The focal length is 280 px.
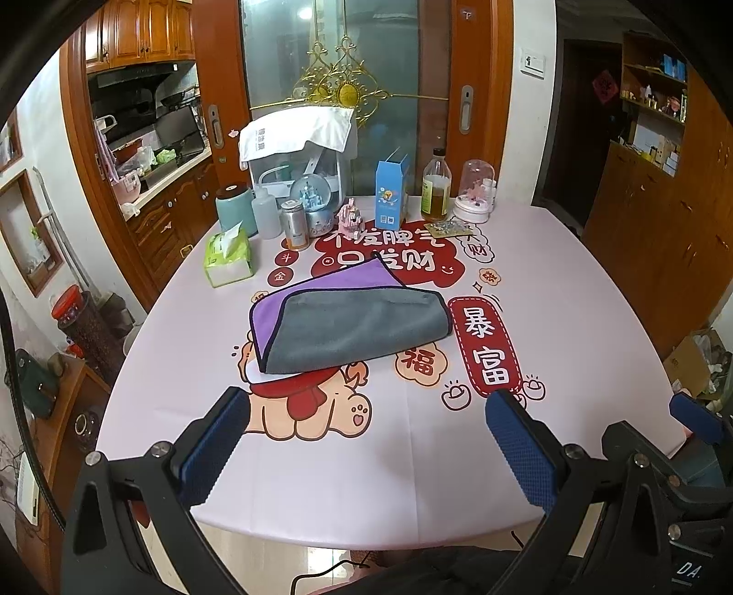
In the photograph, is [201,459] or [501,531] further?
[501,531]

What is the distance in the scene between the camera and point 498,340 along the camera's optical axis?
44.2 cm

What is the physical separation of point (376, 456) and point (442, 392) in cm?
13.1

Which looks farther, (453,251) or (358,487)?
(453,251)

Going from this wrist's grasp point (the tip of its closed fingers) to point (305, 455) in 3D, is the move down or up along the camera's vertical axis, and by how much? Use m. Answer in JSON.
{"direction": "down", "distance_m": 0.150}

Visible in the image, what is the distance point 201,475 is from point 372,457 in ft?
0.96

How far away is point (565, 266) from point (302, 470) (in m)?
0.73

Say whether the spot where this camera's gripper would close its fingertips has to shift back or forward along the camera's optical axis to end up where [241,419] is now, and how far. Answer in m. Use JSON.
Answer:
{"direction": "back", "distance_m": 0.030}

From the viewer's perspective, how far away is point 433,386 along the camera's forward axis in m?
0.39

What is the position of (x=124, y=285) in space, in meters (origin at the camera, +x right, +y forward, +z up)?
(-1.267, 1.079, 0.133)

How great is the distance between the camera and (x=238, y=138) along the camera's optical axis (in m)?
0.71

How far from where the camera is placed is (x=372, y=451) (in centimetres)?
32.5

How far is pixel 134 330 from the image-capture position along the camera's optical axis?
47.92 inches

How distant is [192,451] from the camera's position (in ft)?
0.22

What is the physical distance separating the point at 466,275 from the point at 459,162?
468 millimetres

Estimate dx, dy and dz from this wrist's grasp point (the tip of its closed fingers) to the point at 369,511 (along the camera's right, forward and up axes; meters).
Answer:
(0.006, 0.140, -0.202)

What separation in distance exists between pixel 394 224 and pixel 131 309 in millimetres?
1524

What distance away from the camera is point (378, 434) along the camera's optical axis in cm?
34.2

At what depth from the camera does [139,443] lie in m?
0.30

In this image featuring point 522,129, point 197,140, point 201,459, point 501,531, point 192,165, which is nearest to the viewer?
point 201,459

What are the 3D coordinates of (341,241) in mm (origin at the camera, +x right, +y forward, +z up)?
(-57, 654, 163)

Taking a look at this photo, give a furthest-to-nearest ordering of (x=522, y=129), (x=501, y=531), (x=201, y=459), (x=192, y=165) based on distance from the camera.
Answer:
1. (x=192, y=165)
2. (x=522, y=129)
3. (x=501, y=531)
4. (x=201, y=459)

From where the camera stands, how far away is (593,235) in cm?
173.6

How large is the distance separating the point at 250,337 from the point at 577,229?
3.07m

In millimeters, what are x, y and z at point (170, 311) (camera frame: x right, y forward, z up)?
(-420, 506, -3)

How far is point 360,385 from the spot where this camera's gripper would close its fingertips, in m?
0.27
